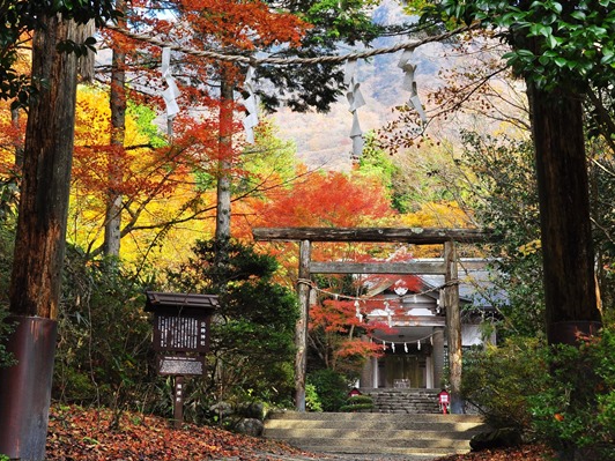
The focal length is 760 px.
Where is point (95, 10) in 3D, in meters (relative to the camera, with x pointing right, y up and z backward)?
(-1.41, 1.46, -5.03)

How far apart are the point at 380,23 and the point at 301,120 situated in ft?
179

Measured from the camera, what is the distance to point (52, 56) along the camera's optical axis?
19.0ft

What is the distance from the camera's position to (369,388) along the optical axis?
85.3 feet

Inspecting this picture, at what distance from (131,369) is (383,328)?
1479cm

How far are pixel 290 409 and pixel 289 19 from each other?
781 centimetres

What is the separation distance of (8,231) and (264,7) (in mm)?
7551

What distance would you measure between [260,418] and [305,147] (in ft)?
164

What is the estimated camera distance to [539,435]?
607 cm

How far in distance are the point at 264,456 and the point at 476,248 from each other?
8.98m

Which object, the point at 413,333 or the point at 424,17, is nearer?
the point at 424,17

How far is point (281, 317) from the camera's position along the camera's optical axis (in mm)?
11965

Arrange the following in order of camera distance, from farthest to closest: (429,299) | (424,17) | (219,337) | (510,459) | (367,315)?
(429,299) > (367,315) > (219,337) > (510,459) > (424,17)

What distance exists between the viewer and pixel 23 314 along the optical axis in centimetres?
545

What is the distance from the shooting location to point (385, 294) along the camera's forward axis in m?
26.0

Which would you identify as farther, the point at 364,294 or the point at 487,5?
the point at 364,294

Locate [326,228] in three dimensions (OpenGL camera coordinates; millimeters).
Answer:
(394, 48, -15739)

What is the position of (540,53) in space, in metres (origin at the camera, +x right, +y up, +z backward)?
(1.71, 1.30, -5.60)

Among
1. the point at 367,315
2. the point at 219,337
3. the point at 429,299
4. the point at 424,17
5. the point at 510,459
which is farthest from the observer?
the point at 429,299

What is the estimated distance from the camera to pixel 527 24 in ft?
13.6

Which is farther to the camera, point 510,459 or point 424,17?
point 510,459

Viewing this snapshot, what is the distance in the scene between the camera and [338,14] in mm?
15249

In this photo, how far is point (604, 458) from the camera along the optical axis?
5018mm
